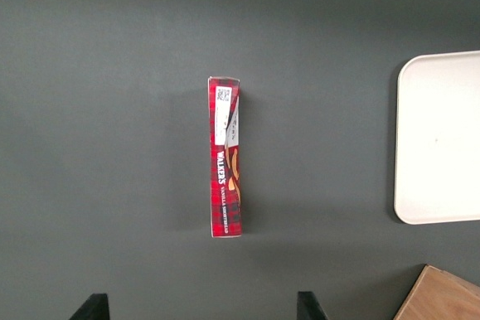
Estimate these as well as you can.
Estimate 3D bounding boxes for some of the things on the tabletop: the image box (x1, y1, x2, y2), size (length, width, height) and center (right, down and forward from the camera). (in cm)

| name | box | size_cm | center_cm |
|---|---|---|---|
| red shortbread box | [208, 77, 242, 237] | [20.6, 4.1, 11.3] | [-2.2, -0.3, 46.8] |

